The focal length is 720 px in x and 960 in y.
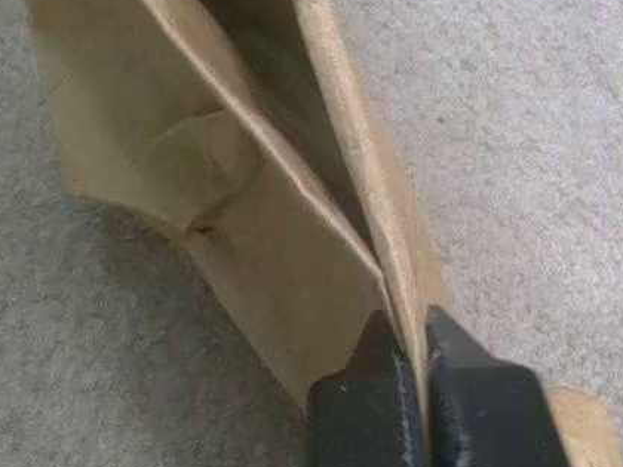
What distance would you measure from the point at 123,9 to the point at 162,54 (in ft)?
0.035

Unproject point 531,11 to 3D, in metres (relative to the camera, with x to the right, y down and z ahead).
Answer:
(0.111, -0.083, 0.365)

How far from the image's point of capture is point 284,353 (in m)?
0.163

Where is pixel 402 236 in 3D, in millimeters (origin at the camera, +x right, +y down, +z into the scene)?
(18, 1, 142)

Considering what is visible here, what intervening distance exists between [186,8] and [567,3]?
288 mm

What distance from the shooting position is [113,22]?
155 mm

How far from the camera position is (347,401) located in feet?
0.373

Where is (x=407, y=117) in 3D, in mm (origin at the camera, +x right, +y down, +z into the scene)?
(37, -33, 281)

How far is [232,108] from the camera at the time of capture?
14.5 cm

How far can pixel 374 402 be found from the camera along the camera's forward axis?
11.3 centimetres

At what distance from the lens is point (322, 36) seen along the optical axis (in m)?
0.151

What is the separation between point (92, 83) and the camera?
0.164 m

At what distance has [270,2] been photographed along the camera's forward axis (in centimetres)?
17.1

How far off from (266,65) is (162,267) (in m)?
0.056

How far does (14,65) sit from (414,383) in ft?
0.506

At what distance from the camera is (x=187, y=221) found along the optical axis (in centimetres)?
16.2
